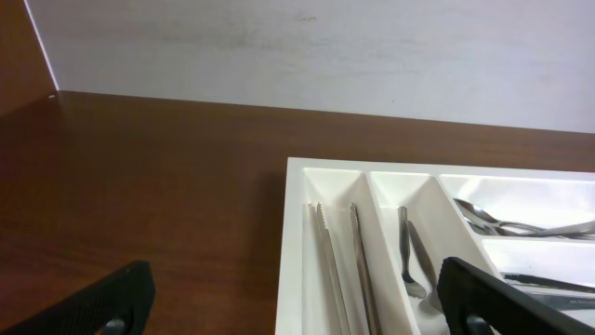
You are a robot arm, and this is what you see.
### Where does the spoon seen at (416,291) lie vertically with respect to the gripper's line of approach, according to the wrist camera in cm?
14.3 cm down.

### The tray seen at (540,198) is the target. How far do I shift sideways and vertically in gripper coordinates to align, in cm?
29.6 cm right; 12.1 cm down.

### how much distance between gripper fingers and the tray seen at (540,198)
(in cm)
40.0 cm.

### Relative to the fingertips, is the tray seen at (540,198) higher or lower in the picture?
Higher.

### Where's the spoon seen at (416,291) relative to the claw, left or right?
Right.

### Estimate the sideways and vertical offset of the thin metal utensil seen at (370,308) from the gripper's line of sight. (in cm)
6.2 cm right; 14.9 cm down.

